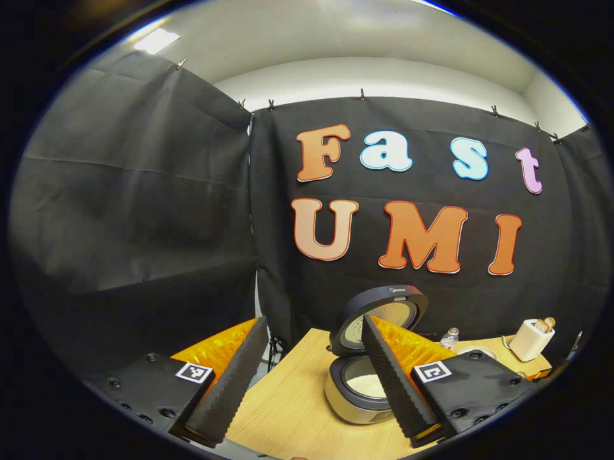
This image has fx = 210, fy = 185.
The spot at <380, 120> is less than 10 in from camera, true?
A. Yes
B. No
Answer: B.
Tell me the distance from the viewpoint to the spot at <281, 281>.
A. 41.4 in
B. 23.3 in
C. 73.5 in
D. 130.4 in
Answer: A.
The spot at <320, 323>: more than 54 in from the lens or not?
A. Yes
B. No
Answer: B.
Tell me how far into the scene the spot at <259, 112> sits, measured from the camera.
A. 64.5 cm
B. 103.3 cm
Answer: B.
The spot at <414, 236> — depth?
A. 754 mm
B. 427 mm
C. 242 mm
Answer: A.
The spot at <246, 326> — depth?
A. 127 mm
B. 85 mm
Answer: A.
